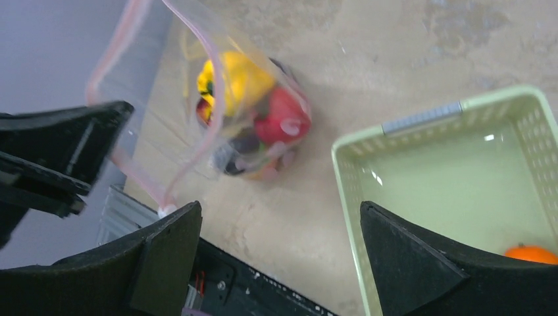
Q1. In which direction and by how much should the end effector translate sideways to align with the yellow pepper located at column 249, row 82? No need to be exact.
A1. In the left-right direction, the yellow pepper located at column 249, row 82 is displaced from the claw by 39 millimetres left.

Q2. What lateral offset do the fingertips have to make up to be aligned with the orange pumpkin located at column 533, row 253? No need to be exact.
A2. Laterally, the orange pumpkin located at column 533, row 253 lies away from the gripper tips by 250 millimetres right.

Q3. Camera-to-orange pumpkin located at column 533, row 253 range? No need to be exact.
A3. The camera is separated from the orange pumpkin located at column 533, row 253 by 281 millimetres.

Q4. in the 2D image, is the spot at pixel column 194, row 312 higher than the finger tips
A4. No.

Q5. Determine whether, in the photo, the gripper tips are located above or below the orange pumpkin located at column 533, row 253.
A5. The gripper tips appear above the orange pumpkin located at column 533, row 253 in the photo.

